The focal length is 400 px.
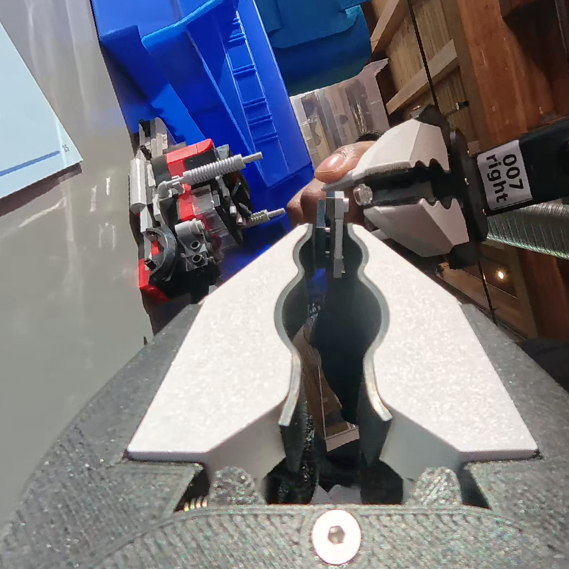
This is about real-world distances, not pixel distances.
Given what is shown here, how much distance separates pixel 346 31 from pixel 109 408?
65.0 cm

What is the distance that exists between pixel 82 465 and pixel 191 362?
0.078 feet

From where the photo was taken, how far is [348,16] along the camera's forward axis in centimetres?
56.1

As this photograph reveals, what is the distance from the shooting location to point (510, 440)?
0.204ft

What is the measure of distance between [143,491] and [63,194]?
12.8cm

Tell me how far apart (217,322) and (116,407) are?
0.026 meters

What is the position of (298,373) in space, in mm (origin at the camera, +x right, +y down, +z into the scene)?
(3, 17, 78)

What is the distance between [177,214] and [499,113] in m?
4.239

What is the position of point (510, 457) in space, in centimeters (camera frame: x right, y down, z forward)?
(3.6, 2.8, 6.1)

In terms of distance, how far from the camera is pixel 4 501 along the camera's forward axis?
0.097m

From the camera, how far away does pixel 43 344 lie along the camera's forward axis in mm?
123

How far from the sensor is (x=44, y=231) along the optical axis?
0.456ft

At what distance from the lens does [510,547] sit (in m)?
0.047

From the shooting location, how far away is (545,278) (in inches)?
148.87

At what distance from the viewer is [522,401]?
0.067m

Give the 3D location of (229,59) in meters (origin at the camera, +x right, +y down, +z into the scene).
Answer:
(-0.058, -0.257, 0.454)

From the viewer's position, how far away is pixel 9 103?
0.142m
